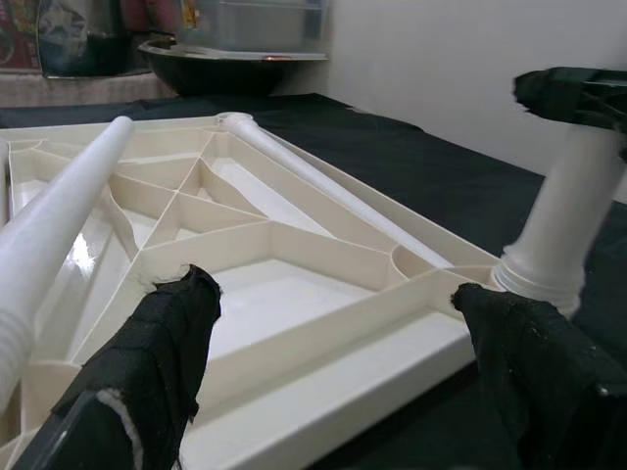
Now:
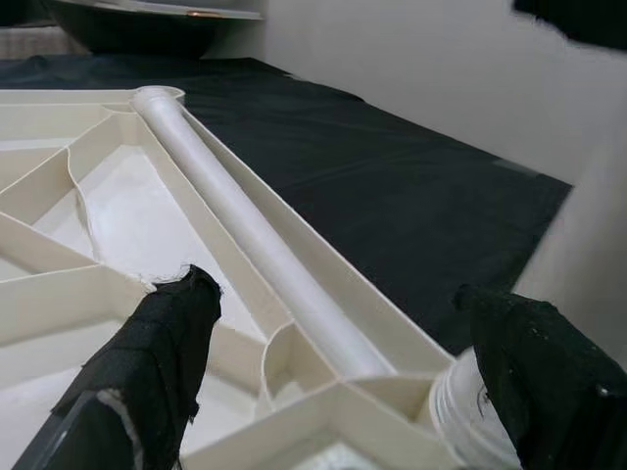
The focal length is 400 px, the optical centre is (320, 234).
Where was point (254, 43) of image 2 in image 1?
[318, 80]
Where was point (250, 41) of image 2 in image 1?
[314, 79]
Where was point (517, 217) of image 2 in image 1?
hidden
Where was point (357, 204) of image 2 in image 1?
hidden
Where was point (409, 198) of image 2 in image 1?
[470, 215]
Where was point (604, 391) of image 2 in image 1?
on the gripper
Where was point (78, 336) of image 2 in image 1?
hidden
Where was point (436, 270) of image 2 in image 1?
hidden
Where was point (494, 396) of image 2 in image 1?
on the gripper
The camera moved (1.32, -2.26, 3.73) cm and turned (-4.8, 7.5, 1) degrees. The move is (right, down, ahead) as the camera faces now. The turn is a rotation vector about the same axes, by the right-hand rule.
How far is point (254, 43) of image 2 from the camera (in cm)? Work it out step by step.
Same point in image 1: (318, 80)
Lens distortion: small
Without the rotation = (318, 80) rotated by (4.8, -7.5, -1) degrees = (261, 39)
Disparity in x = 261 - 254 = 7 px, too small to triangulate
Depth by eye ≈ 85.7 cm
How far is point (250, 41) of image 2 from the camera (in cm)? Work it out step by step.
Same point in image 1: (314, 79)
Lens distortion: small
Without the rotation = (314, 79) rotated by (4.8, -7.5, -1) degrees = (257, 38)
Disparity in x = 257 - 250 = 7 px, too small to triangulate
Depth by eye ≈ 86.2 cm
